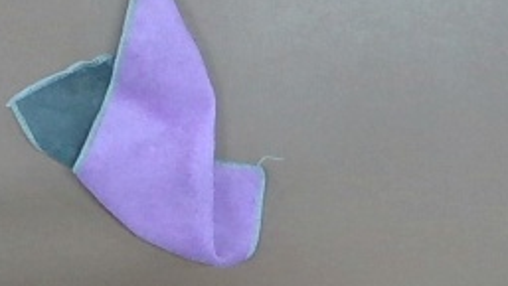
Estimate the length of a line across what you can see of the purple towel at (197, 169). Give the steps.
Physical size ≈ 19.9 cm
Edge pixels: (92, 59), (258, 234)
Apparent size = sqrt((258 - 92)^2 + (234 - 59)^2) = 241 px
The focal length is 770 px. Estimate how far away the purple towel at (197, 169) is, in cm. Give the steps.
Distance from the camera = focal length * physical size / apparent size = 770 * 19.9 / 241 = 63.6 cm
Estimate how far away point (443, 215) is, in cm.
64.3
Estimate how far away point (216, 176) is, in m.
0.634
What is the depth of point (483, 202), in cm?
64.1
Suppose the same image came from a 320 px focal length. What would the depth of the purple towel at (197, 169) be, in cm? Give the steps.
Distance from the camera = focal length * physical size / apparent size = 320 * 19.9 / 241 = 26.4 cm
